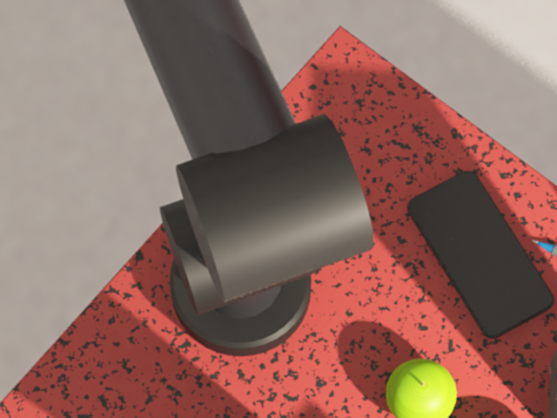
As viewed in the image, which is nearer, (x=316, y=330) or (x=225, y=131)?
(x=225, y=131)

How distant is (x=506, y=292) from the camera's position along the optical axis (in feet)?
5.835

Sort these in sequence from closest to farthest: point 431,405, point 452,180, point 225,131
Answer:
point 225,131 → point 431,405 → point 452,180

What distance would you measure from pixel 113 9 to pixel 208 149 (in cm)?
162.1

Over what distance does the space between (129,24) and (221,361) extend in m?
1.200

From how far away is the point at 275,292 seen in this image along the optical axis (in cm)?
173.4

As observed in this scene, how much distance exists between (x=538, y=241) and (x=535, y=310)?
68 millimetres

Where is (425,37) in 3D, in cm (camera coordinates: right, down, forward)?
(21.8, -25.5, 286.7)

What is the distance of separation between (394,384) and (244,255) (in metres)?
0.480

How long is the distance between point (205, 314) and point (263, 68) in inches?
18.23

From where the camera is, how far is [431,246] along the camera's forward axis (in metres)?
1.796

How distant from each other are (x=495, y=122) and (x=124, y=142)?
543 mm

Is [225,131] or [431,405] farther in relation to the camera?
[431,405]

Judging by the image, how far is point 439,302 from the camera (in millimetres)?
1784

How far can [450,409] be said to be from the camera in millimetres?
1711

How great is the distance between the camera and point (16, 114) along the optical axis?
283.0cm

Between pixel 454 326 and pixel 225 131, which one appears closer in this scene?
pixel 225 131

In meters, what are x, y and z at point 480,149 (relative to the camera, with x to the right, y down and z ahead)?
(0.193, -0.057, 1.837)

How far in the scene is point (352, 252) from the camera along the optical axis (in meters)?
1.294

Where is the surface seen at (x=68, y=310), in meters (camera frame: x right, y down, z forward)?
(-0.297, 0.143, 2.724)

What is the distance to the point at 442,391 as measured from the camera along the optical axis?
5.576 feet

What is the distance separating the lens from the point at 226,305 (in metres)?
1.715

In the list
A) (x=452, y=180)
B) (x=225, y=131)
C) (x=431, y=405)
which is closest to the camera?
(x=225, y=131)
